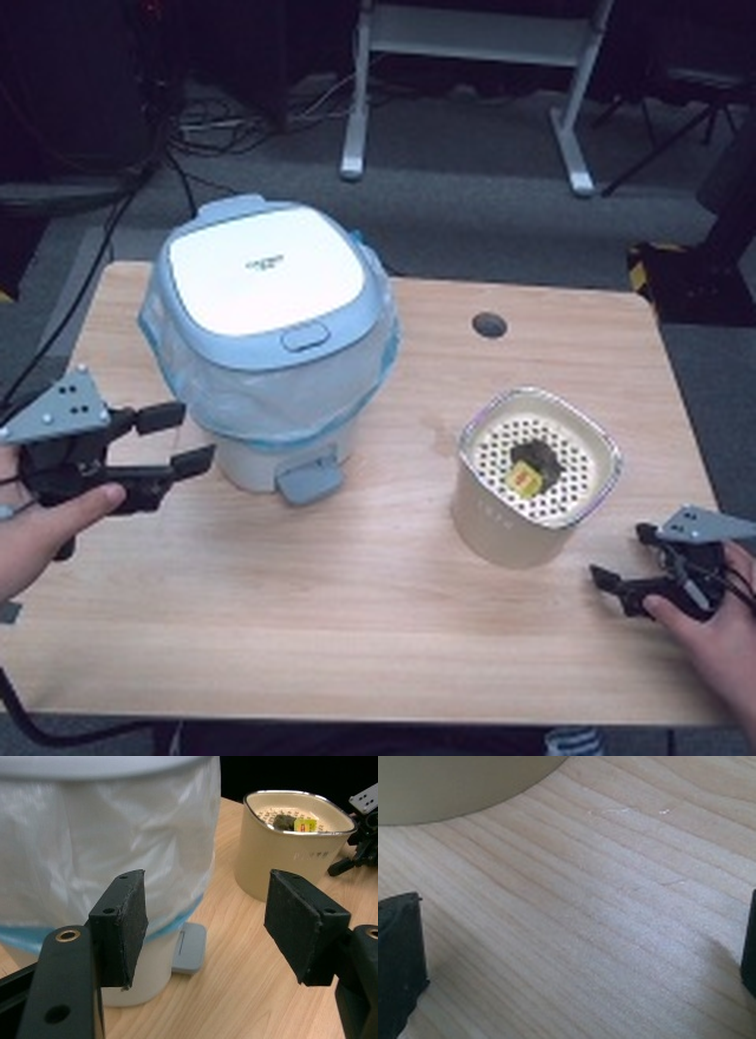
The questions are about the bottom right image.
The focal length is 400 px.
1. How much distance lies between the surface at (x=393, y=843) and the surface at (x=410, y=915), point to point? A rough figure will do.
around 2 inches
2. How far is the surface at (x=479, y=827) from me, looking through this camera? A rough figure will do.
around 5 inches
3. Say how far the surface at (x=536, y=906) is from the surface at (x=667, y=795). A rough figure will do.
around 2 inches
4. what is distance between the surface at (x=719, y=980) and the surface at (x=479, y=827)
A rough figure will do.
around 3 inches
